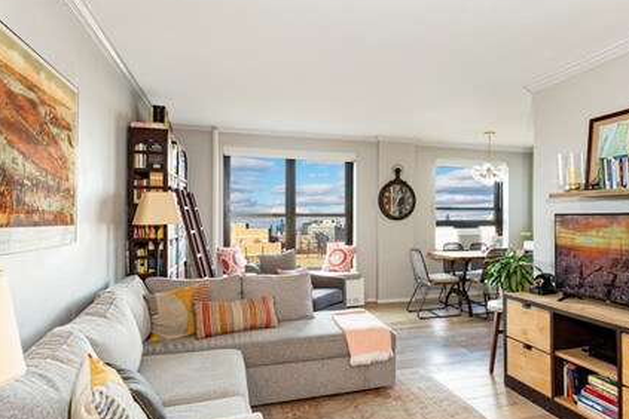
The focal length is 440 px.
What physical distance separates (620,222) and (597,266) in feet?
1.12

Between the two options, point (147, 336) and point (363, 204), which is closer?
point (147, 336)

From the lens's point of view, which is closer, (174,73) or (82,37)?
(82,37)

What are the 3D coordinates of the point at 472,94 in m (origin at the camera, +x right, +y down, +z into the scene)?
(1.50, -1.09, 4.03)

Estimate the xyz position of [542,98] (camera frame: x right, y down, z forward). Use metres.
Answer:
(1.91, -0.93, 3.49)

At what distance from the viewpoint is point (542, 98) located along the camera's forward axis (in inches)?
138

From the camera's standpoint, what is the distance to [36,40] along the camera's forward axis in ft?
7.33

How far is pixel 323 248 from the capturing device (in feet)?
21.6

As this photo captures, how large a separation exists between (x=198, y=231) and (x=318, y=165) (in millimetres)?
2071

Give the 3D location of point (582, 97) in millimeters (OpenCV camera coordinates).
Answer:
(1975, -830, 3033)

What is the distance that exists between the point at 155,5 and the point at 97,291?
1907 millimetres

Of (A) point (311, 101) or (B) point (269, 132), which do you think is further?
(B) point (269, 132)

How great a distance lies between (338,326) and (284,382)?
54cm

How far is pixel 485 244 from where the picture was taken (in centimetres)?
693

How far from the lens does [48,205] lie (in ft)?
7.58

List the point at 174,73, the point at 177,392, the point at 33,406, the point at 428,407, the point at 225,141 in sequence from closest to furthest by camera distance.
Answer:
1. the point at 33,406
2. the point at 177,392
3. the point at 428,407
4. the point at 174,73
5. the point at 225,141

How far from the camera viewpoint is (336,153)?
6343 mm

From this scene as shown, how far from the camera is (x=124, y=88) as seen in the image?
394 centimetres

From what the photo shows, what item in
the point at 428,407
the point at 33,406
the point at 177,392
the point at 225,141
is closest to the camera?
the point at 33,406

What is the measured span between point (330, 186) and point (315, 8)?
13.7ft

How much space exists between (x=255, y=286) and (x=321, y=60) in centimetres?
179

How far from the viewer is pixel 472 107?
4.52m

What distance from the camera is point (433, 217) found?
6.67m
